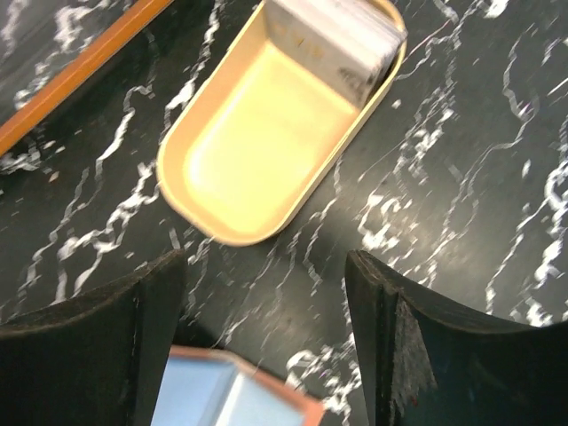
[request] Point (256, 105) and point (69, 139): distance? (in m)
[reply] About 0.166 m
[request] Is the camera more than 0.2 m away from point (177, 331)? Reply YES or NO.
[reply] YES
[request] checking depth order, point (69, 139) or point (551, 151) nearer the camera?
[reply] Point (551, 151)
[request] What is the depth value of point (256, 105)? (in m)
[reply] About 0.273 m
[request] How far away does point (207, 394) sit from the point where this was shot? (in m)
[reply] About 0.265 m
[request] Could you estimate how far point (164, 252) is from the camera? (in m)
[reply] About 0.284 m
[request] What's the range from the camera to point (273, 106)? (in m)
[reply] About 0.271 m
